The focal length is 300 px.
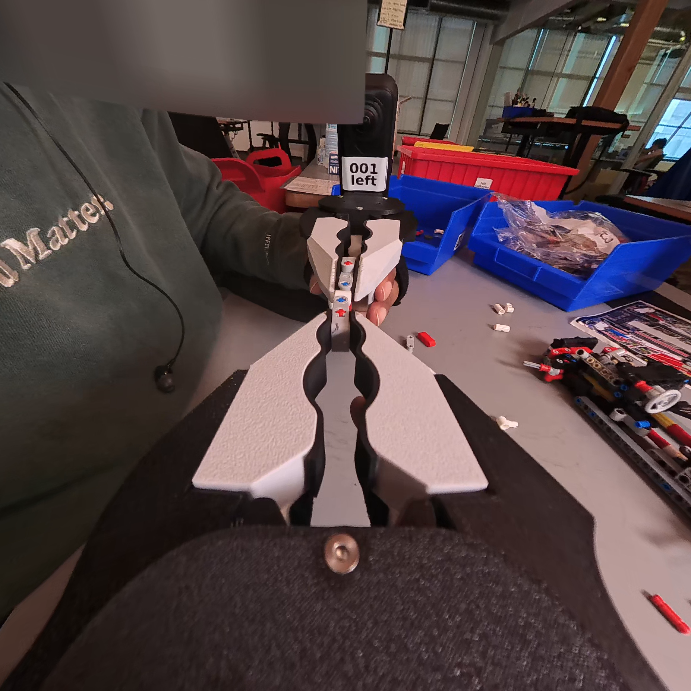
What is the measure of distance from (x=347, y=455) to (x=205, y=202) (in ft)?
1.17

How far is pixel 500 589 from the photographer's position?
4.6cm

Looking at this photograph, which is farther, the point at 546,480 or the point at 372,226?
the point at 372,226

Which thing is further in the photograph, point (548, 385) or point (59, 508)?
point (548, 385)

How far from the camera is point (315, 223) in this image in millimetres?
223

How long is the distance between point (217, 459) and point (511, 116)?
4.38 m

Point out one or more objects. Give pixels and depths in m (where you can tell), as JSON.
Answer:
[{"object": "printed instruction sheet", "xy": [643, 325], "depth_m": 0.419}, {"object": "blue plastic bin", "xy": [590, 279], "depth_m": 0.382}, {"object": "clear crumpled plastic bag", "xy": [559, 232]}]

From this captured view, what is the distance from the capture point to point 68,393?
6.12 inches

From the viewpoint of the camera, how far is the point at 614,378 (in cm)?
25.6

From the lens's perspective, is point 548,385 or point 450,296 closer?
point 548,385

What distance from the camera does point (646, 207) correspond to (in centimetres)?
167.4

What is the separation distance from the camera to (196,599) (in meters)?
0.04

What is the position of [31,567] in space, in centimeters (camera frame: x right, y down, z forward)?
(-14.6, 10.3, 14.0)

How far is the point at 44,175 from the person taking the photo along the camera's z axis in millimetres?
158

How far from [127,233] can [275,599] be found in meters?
0.25

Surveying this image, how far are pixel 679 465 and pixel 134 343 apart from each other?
1.299 feet

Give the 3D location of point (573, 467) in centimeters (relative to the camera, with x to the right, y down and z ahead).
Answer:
(17.1, 9.1, 22.7)

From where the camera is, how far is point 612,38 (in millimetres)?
4723
